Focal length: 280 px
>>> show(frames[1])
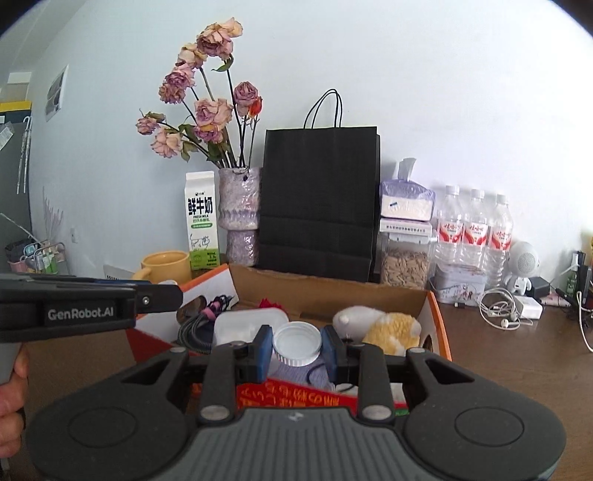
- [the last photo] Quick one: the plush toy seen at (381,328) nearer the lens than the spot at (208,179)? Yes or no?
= Yes
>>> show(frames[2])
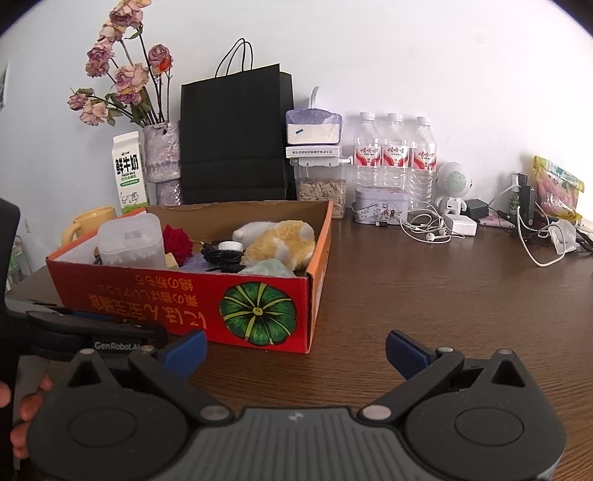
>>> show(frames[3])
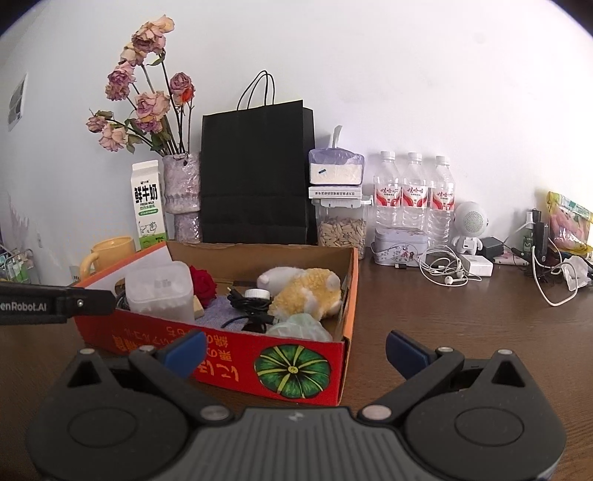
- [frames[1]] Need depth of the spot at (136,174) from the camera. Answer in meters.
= 0.878
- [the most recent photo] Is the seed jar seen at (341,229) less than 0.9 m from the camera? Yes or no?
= Yes
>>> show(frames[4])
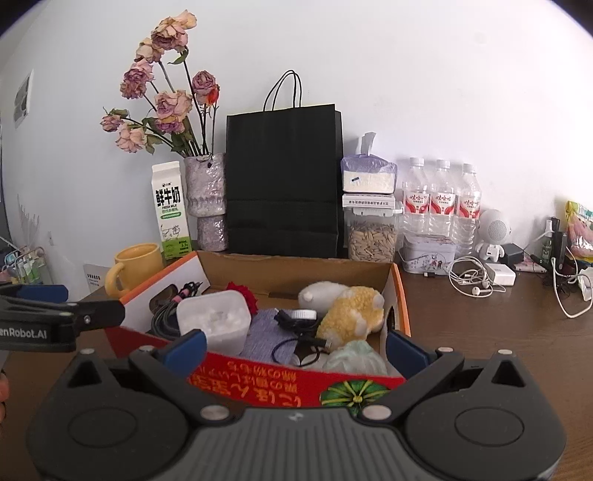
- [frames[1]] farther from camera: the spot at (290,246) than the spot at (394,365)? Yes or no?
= Yes
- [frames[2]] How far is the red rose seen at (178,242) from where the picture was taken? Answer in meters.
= 0.332
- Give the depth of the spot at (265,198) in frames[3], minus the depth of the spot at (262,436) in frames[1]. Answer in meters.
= 0.513
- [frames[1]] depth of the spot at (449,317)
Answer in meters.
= 0.426
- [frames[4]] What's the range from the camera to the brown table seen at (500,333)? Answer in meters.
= 0.309
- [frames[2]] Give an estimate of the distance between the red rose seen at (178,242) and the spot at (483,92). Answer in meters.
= 0.713
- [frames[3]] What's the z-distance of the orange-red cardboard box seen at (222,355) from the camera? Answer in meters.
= 0.204
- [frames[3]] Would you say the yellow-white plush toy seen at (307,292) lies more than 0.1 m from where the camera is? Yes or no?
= Yes
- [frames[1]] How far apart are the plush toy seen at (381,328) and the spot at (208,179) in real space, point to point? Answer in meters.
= 0.508
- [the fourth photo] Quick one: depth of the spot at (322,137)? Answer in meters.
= 0.486
